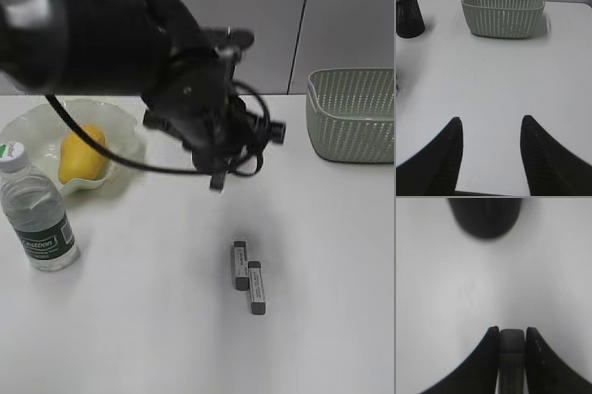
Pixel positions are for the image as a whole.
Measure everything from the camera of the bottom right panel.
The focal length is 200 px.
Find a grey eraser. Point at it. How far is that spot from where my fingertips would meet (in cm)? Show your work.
Where the fingertips would meet: at (512, 348), depth ≈ 12.0 cm
Grey eraser: at (512, 347), depth ≈ 10.8 cm
Forward = object depth - fingertip depth = 10.8 - 12.0 = -1.2 cm
Right of the fingertips ≈ 0.0 cm
Down from the fingertips ≈ -0.4 cm
Distance = √(forward² + right² + down²) = √((-1.2)² + 0.0² + (-0.4)²) = 1.3 cm
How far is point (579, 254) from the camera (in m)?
0.226
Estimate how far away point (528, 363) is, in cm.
10.1
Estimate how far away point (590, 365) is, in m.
0.215
